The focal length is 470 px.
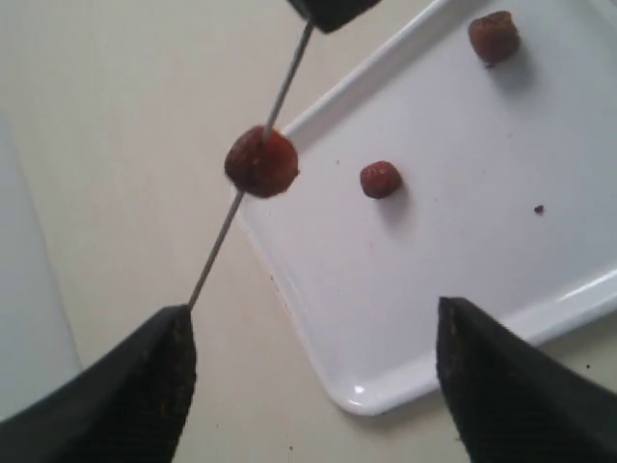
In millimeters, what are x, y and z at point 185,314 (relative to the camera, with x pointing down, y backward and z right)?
(25, -112, -28)

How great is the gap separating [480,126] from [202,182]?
21.1cm

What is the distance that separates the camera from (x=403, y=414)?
29.8 cm

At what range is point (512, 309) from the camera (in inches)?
10.65

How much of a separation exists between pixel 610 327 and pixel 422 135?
14.5 cm

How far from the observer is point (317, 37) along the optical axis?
0.330 meters

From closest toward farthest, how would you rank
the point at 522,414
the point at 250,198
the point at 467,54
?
the point at 522,414 < the point at 467,54 < the point at 250,198

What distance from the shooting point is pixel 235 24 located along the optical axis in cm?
36.4

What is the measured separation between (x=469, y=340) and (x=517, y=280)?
193 millimetres

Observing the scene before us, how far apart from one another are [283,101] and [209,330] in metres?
0.185

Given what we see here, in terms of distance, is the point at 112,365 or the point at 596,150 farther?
the point at 596,150

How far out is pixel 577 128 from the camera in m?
0.256

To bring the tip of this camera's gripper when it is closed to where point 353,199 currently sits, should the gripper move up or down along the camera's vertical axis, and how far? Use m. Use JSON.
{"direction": "up", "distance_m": 0.039}

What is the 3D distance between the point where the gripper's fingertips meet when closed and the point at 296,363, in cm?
22.8

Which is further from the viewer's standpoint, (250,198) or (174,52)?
(174,52)

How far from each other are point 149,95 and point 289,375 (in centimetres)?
25.7

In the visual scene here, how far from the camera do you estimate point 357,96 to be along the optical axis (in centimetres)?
31.3

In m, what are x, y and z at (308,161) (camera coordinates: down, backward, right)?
(-0.034, -0.332, 0.002)

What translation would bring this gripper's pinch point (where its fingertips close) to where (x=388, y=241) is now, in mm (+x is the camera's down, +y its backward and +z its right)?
(-11, -185, 51)

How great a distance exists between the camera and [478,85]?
0.916ft

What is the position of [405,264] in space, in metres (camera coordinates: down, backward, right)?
(0.035, -0.299, 0.062)

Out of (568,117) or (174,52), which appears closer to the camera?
(568,117)

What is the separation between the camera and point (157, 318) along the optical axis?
4.24 inches

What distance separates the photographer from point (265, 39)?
0.351 metres

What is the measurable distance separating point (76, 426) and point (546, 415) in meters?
0.067

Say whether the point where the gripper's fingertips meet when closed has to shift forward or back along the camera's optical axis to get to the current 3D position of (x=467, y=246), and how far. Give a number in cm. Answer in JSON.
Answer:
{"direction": "forward", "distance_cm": 16.2}

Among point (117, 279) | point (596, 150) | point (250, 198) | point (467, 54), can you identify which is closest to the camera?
point (596, 150)
